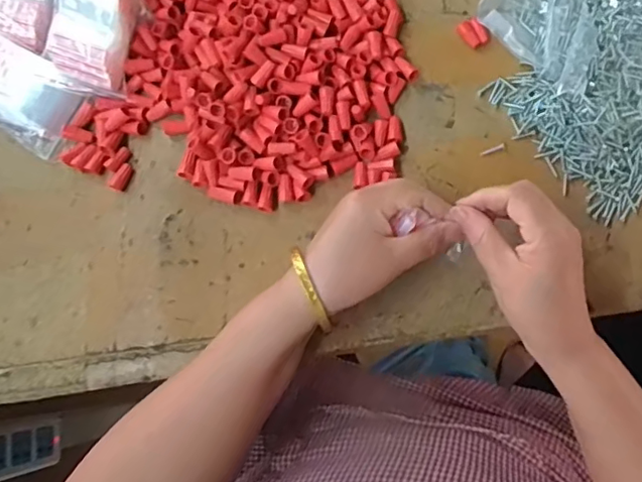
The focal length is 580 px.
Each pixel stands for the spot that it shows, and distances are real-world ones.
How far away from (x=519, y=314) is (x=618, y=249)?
4.88 inches

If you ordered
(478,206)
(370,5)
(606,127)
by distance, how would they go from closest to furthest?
(478,206) → (606,127) → (370,5)

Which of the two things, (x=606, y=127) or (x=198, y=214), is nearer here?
(x=606, y=127)

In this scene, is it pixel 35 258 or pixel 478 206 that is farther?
pixel 35 258

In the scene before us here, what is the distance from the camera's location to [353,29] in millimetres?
471

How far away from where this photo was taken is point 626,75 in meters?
0.42

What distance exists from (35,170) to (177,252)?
0.459 feet

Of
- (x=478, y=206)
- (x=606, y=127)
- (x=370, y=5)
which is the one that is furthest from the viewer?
(x=370, y=5)

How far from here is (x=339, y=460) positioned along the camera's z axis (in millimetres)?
423

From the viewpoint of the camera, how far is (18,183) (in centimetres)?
51.2

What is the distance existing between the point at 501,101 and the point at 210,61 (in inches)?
9.43

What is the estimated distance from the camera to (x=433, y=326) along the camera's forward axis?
441 mm

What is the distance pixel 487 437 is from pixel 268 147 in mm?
273

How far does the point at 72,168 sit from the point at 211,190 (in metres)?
0.12

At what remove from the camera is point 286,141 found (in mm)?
463

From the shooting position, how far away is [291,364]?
42.2 cm

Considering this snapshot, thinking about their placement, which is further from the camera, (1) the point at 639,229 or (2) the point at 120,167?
(2) the point at 120,167

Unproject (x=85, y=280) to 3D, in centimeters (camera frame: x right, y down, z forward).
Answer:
(-17.7, 2.9, 48.4)

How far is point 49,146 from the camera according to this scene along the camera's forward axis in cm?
50.7

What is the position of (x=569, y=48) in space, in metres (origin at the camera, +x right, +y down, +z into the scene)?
(0.199, -0.154, 0.436)

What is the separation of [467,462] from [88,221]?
342 millimetres

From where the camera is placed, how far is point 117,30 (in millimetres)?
482

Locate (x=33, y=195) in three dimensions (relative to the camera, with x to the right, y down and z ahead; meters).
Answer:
(-0.226, -0.039, 0.507)
